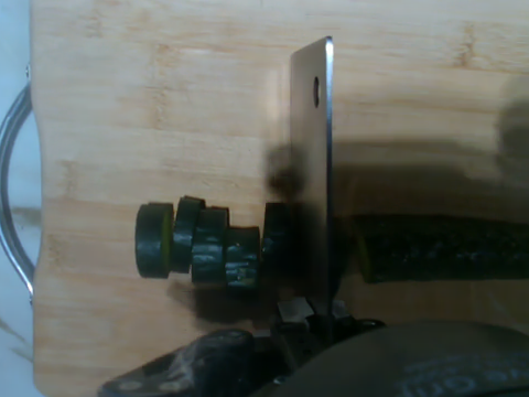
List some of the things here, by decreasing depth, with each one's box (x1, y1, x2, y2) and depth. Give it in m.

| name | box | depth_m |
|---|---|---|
| green cucumber | [171, 196, 205, 273] | 0.237 |
| green cucumber | [191, 208, 229, 286] | 0.231 |
| green cucumber | [134, 203, 173, 278] | 0.230 |
| green cucumber | [225, 227, 260, 291] | 0.226 |

